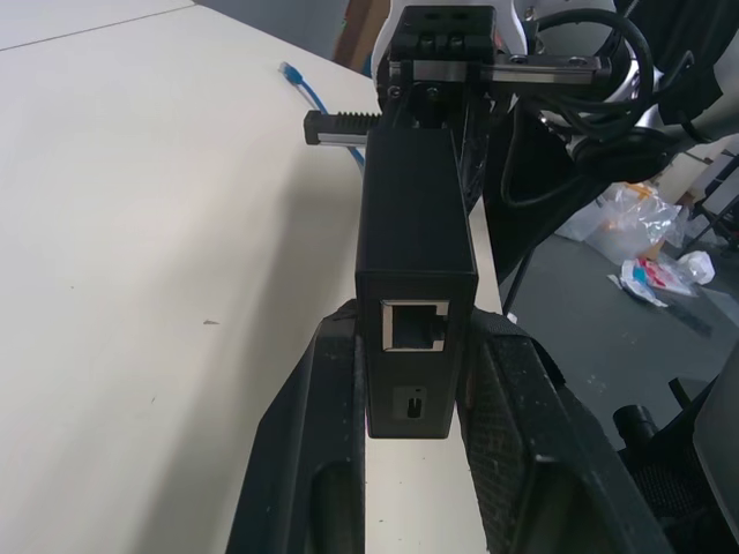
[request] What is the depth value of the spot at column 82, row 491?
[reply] Roughly 14.3 centimeters from the viewpoint.
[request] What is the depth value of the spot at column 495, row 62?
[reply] Roughly 15.3 centimeters from the viewpoint.
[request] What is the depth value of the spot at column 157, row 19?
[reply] Roughly 46.1 centimeters from the viewpoint.
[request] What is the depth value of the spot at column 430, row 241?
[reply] Roughly 7.7 centimeters from the viewpoint.
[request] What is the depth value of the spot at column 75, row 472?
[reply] Roughly 14.6 centimeters from the viewpoint.
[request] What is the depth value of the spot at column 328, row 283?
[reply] Roughly 25.8 centimeters from the viewpoint.
